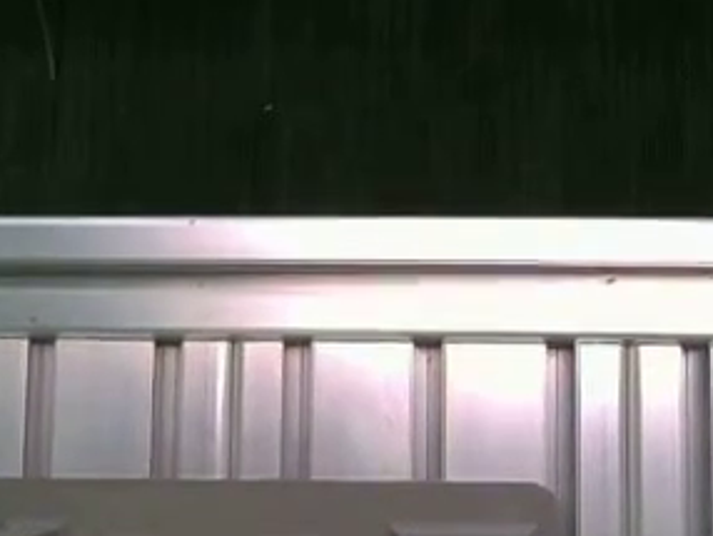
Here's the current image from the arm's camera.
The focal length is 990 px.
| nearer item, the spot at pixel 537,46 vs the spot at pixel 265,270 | spot at pixel 265,270 |
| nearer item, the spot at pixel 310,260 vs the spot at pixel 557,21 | spot at pixel 310,260 |
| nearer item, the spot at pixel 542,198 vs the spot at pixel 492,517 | spot at pixel 492,517 |
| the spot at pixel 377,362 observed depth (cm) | 28.9 |
